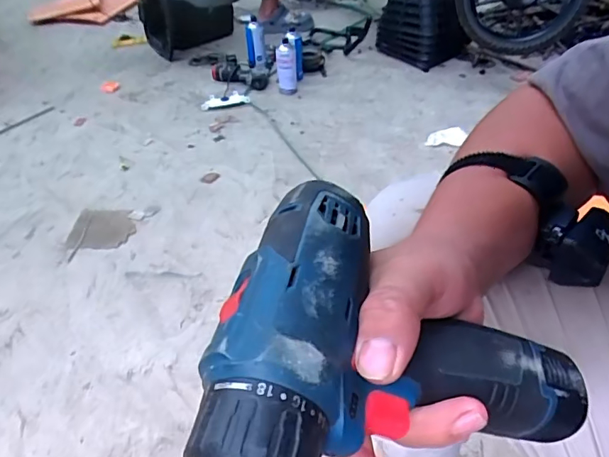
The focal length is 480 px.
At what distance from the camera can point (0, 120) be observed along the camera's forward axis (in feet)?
4.46

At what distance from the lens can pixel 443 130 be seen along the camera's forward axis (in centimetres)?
136.0

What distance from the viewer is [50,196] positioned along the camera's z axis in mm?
1171

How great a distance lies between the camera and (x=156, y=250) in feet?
3.54

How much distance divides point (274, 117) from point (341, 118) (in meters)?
0.20

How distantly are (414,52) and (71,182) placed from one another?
1142 millimetres

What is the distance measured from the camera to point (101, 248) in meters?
1.08

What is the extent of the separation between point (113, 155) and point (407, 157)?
792mm

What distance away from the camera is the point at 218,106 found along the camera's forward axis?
1418 millimetres

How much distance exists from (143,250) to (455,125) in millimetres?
930

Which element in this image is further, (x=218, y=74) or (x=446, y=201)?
(x=218, y=74)

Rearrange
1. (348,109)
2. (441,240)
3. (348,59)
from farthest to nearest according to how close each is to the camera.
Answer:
(348,59), (348,109), (441,240)

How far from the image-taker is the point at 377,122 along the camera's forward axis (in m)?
1.42

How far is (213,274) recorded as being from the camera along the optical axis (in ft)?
3.47

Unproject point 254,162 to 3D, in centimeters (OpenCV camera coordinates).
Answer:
(-13.5, -17.8, 130.3)

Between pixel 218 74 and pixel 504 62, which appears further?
pixel 504 62

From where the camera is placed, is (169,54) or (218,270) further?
(169,54)

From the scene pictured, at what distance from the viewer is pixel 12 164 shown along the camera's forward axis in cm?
123.0

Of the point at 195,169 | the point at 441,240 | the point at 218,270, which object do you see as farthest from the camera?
the point at 195,169

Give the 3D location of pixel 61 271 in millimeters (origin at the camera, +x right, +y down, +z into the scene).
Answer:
(-526, 93, 1042)

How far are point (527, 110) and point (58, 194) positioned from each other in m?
1.12

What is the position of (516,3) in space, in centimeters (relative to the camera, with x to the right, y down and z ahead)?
(66.9, -70.9, 152.1)
